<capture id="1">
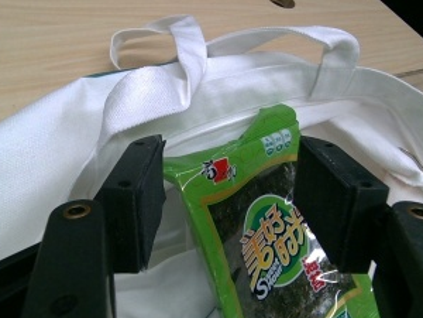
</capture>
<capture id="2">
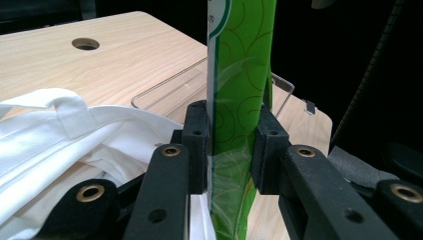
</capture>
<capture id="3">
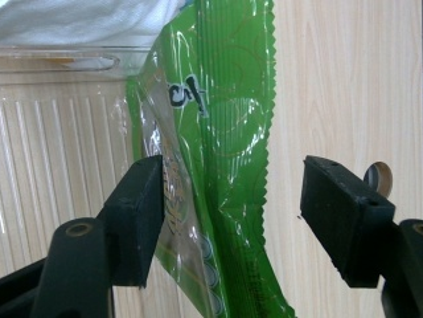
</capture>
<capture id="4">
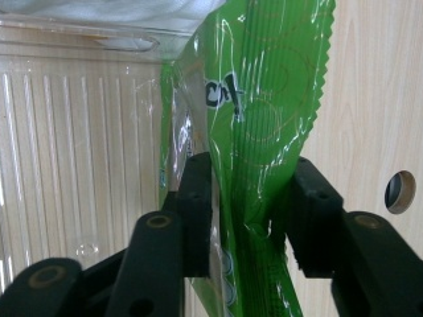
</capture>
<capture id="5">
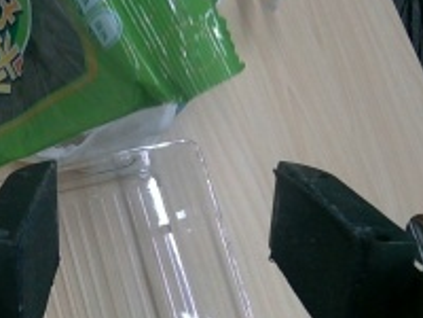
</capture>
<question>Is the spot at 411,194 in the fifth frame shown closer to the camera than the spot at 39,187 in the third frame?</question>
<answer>no</answer>
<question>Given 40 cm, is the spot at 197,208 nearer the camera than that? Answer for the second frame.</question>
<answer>yes</answer>
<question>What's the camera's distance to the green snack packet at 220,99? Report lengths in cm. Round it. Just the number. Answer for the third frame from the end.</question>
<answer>7</answer>
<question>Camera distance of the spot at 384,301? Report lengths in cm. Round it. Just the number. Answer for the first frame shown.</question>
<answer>7</answer>
